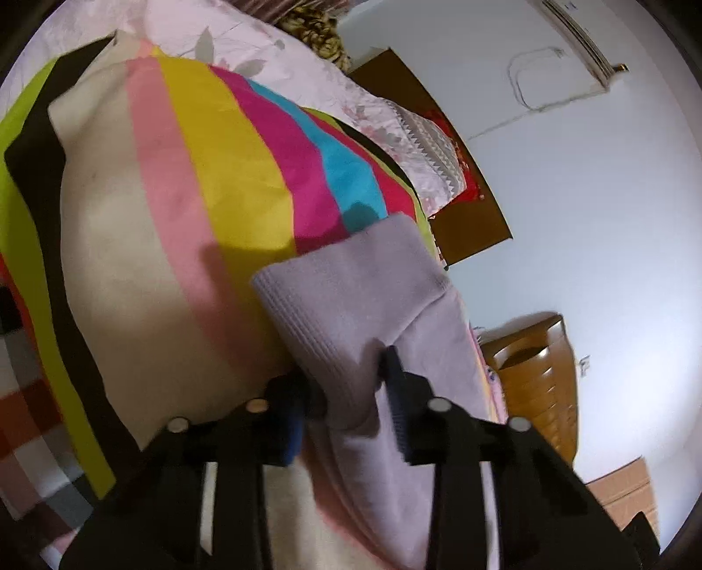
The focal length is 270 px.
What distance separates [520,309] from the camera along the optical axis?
60.82 inches

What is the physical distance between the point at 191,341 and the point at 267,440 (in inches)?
1.60

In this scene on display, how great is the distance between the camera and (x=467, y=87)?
48.67 inches

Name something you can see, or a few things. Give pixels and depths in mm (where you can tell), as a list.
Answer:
- bright striped cover (197, 175): 92 mm
- pink floral quilt (306, 57)
- wooden nightstand (535, 364): 1434 mm
- wooden headboard (474, 219): 1483 mm
- lilac pants (351, 280): 128 mm

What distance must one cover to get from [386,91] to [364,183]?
5.638 ft

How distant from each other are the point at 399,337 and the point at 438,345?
0.041 m

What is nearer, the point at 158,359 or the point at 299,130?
the point at 158,359

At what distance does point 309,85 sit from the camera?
0.401 m

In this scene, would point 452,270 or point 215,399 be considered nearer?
point 215,399

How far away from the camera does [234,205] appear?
0.104 metres

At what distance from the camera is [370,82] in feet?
4.648

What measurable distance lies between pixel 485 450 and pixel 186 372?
9.8cm

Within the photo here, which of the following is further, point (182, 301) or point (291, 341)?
point (291, 341)

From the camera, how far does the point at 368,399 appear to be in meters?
0.102

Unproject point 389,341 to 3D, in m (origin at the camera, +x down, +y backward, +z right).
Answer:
(0.024, -0.125, 0.019)

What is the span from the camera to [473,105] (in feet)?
4.164

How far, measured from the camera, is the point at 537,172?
1252 millimetres

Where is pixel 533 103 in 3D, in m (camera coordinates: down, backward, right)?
(-1.177, -1.099, 1.156)
